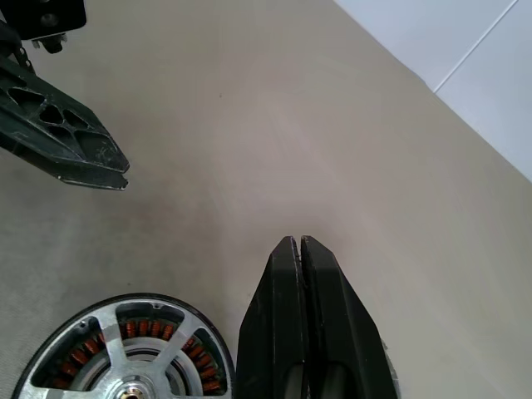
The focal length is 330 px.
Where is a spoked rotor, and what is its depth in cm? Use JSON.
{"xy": [125, 354], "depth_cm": 13.4}
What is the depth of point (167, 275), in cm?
19.8
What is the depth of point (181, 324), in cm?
14.2
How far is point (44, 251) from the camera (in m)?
0.180
